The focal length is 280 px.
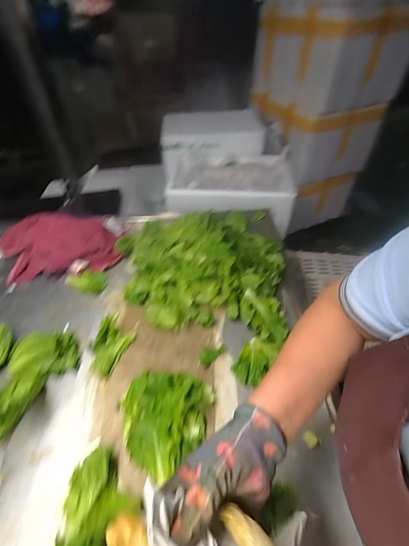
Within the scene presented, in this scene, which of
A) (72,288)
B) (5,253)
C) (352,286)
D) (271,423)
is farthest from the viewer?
(5,253)

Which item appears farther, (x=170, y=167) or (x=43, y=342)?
(x=170, y=167)

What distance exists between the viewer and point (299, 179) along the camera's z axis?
4.854 feet

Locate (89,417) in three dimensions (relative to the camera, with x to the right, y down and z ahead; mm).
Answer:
(-178, 224, 433)

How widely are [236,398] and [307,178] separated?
135.3 centimetres

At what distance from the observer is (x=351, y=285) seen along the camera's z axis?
0.316m

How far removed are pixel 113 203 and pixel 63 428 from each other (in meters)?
1.057

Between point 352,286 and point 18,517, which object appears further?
point 18,517

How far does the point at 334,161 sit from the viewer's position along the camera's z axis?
144.2 centimetres

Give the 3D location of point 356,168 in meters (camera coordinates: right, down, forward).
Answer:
(0.839, -0.574, 1.541)

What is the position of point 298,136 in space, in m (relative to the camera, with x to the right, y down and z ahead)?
(0.431, -0.627, 1.283)

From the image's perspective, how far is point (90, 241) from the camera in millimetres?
628

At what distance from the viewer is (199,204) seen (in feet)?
3.232

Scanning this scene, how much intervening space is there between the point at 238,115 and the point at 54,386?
1.381 m

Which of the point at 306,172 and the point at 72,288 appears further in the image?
the point at 306,172

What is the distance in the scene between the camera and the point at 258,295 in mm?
556

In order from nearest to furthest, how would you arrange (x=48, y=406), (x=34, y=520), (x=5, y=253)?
(x=34, y=520) < (x=48, y=406) < (x=5, y=253)

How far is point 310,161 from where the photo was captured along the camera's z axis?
1392mm

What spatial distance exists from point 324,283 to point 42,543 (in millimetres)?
874

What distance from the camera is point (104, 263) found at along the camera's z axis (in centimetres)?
65.4

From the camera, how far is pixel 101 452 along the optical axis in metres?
0.378

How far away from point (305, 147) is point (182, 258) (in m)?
1.023

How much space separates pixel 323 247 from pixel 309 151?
87.7 centimetres
